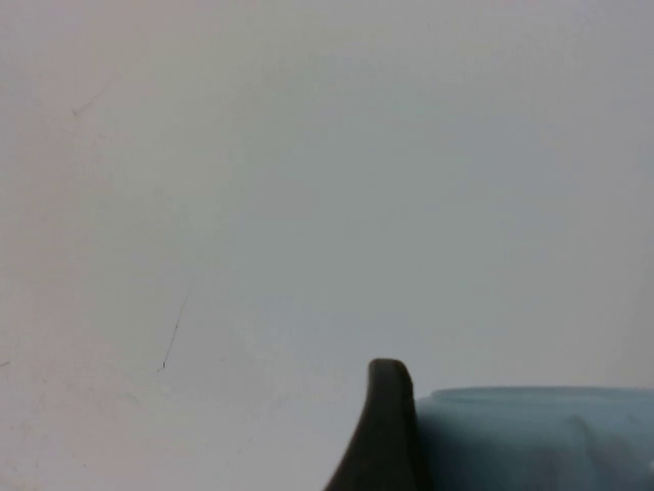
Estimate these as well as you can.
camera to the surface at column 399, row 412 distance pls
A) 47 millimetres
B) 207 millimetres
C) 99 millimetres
C)

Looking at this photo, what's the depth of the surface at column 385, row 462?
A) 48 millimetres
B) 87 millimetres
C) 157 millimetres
B)

